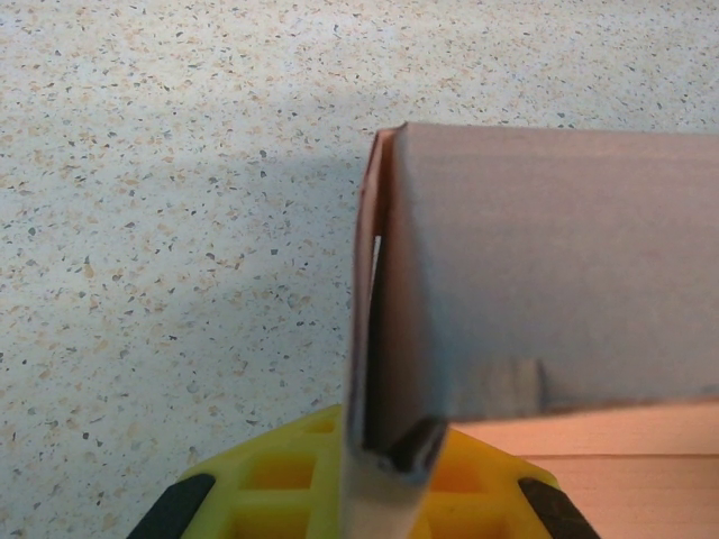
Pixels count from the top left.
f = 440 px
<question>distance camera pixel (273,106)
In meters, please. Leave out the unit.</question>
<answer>0.219</answer>
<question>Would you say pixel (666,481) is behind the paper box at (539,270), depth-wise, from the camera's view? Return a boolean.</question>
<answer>True</answer>
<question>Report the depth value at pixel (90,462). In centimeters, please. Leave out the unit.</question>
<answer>14.1</answer>
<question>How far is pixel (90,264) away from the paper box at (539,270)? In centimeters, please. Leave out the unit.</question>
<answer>17.5</answer>
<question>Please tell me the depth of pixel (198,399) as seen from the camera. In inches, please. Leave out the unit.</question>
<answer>6.1</answer>
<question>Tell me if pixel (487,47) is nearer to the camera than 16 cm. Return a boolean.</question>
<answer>False</answer>
